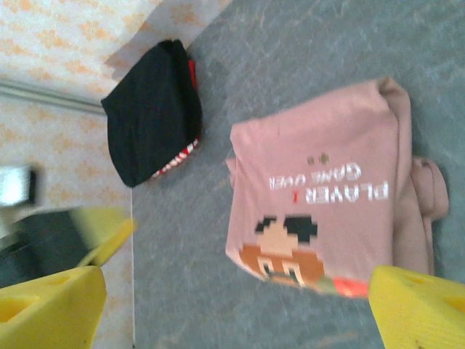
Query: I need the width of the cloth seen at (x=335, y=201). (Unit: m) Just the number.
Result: 0.231
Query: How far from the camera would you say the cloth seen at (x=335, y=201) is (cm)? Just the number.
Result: 26.7
